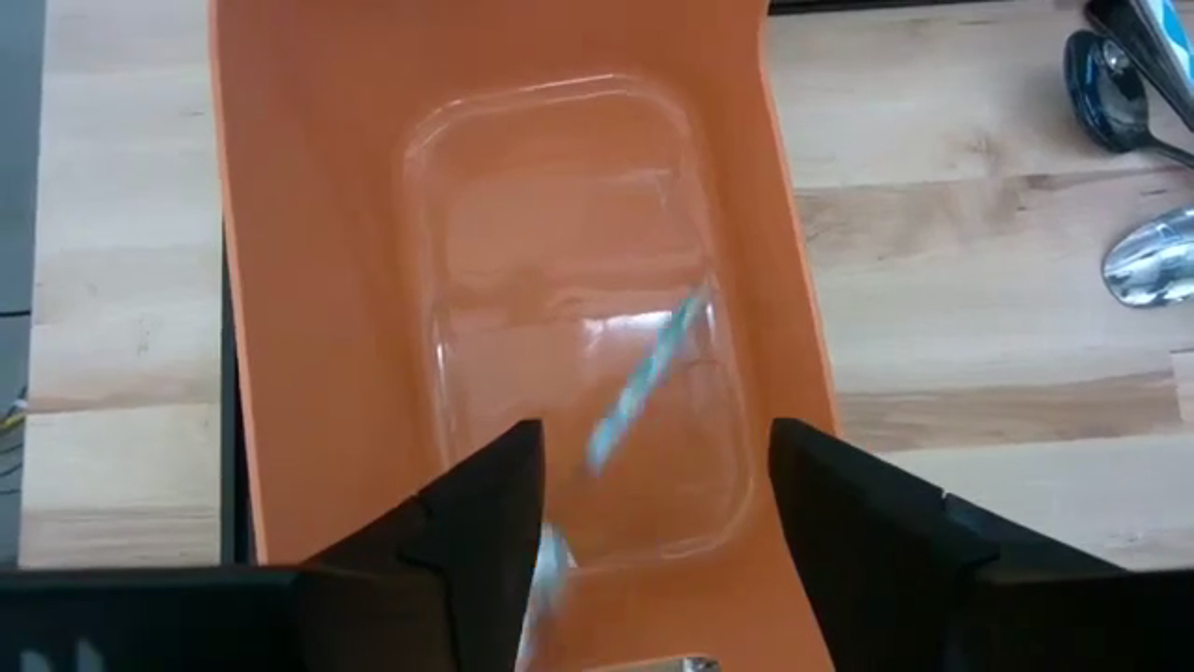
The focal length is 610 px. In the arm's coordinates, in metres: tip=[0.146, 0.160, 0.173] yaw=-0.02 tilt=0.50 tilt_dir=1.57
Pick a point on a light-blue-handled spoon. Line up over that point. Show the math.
Light-blue-handled spoon: at (646, 383)
Spot straight below the gripper: (630, 439)
Offset right in the image ≈ 0.007 m
Offset up in the image ≈ 0.026 m
Image right, in the arm's axes = (cos(yaw), sin(yaw)) = (cos(-0.02), sin(-0.02)) = (1.000, -0.020)
Image up, in the arm's axes = (-sin(yaw), cos(yaw)) = (0.020, 1.000)
Move = offset right * image right + offset up * image up = 0.007 * (1.000, -0.020) + 0.026 * (0.020, 1.000) = (0.008, 0.026) m
New position = tip + move = (0.146, 0.160) + (0.008, 0.026) = (0.154, 0.186) m
Length of the move = sqrt(0.008^2 + 0.026^2) = 0.027 m
Lined up before moving (within 0.02 m)? 0.027 >= 0.02, so no
